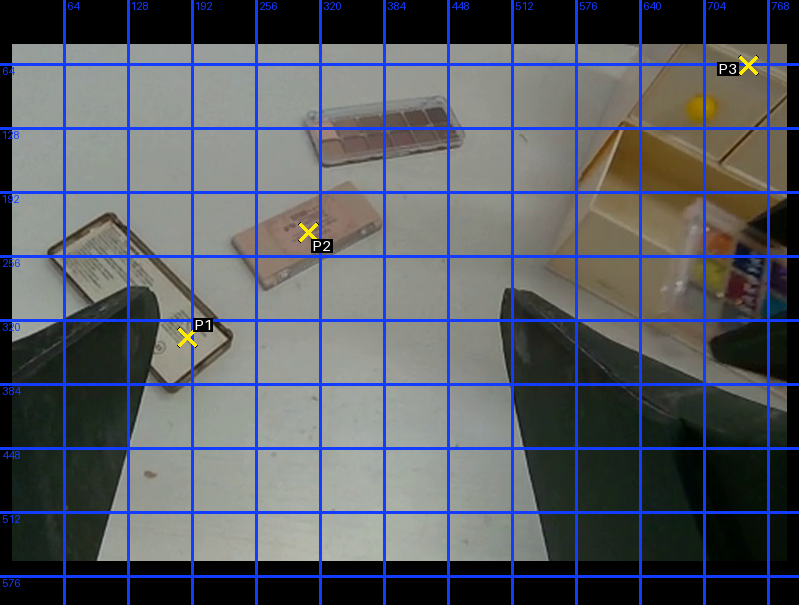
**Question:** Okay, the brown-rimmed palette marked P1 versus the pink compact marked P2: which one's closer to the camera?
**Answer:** The brown-rimmed palette.

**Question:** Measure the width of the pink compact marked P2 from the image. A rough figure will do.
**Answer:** 4 centimeters.

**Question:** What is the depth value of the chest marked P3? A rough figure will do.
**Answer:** 41 centimeters.

